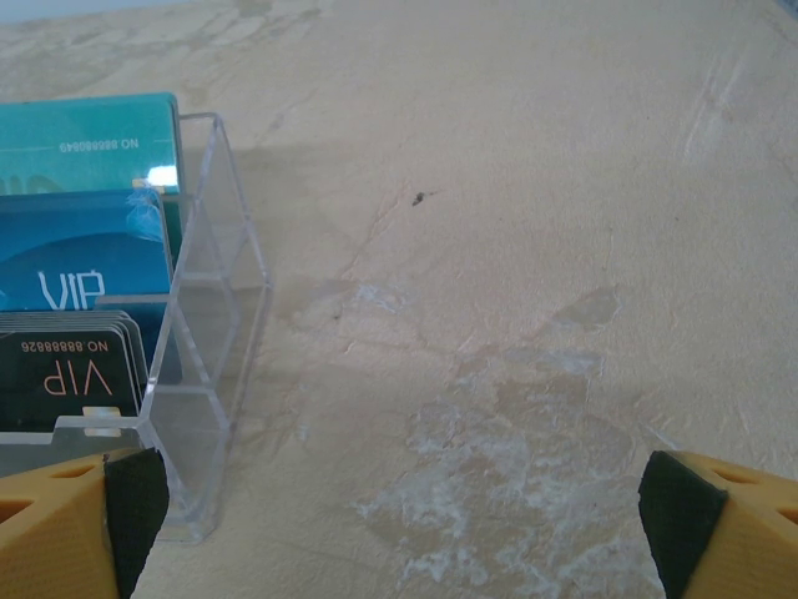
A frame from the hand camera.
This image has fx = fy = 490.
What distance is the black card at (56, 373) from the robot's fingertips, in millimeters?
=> Distance from the claw tips to the black card at (56, 373) is estimated at 100 millimeters.
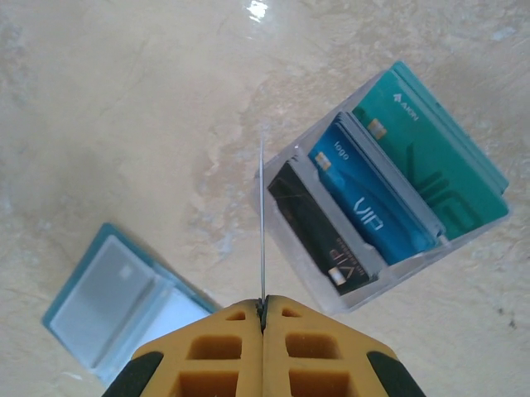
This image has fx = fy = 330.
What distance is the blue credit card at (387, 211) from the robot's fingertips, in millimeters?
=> Distance from the claw tips to the blue credit card at (387, 211) is estimated at 115 millimeters.
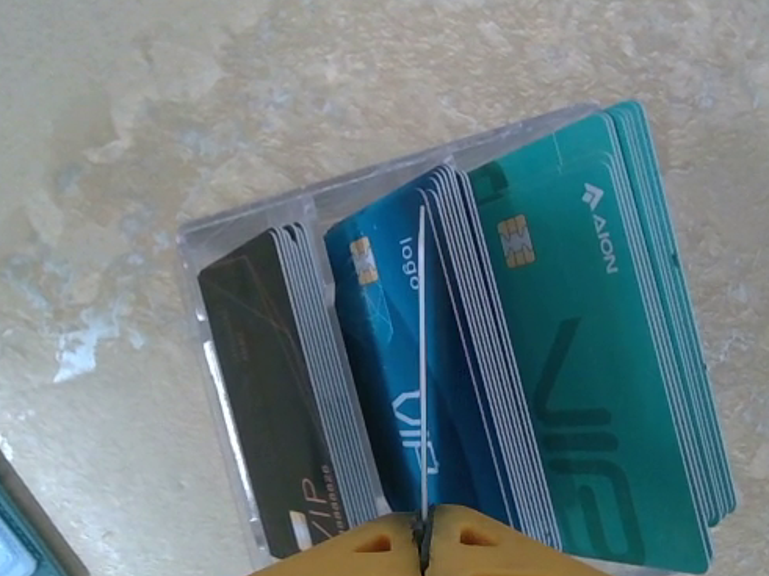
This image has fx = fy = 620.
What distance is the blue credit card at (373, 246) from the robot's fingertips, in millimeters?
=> Distance from the claw tips to the blue credit card at (373, 246) is estimated at 73 millimeters.
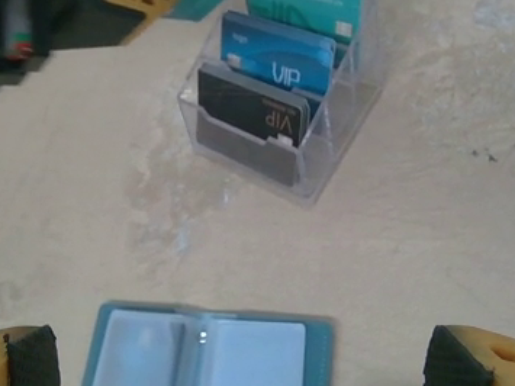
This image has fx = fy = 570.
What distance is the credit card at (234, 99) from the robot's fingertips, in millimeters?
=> Distance from the claw tips to the credit card at (234, 99) is estimated at 275 millimeters.
